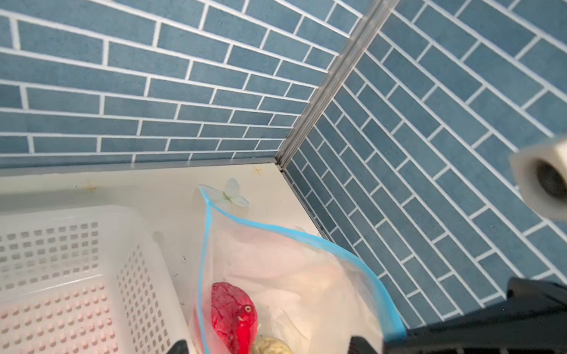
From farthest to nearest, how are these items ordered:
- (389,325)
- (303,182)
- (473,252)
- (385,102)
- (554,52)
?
(303,182) > (385,102) > (473,252) > (554,52) > (389,325)

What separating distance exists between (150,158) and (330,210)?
1.559 ft

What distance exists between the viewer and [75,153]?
17.32 inches

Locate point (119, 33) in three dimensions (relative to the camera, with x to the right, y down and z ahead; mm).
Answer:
(-226, -183, 358)

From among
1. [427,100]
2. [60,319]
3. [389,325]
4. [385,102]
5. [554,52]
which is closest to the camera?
[389,325]

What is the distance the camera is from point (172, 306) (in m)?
0.273

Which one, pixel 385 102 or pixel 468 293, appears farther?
pixel 385 102

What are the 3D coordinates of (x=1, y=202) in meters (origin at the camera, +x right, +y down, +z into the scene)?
(-0.399, 0.033, 0.339)

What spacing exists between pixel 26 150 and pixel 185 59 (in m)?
0.284

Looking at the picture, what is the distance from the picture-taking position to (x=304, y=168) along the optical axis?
2.590 feet

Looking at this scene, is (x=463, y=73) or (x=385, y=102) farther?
(x=385, y=102)

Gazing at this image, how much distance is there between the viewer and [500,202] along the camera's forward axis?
48.1 cm

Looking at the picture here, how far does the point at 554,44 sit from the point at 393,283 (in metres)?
0.487

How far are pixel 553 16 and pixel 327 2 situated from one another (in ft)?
1.127

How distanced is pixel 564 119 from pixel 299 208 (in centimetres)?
48.9

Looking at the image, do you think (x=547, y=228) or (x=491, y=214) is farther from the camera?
(x=491, y=214)

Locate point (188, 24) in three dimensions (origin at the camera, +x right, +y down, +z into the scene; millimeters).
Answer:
(-146, -214, 402)

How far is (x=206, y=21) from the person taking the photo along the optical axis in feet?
1.364

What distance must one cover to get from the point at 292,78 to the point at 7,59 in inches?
18.78

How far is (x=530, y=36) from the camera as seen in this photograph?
453 mm

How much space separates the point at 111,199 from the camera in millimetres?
427

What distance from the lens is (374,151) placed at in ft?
2.086

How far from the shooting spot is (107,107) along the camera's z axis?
41.7cm
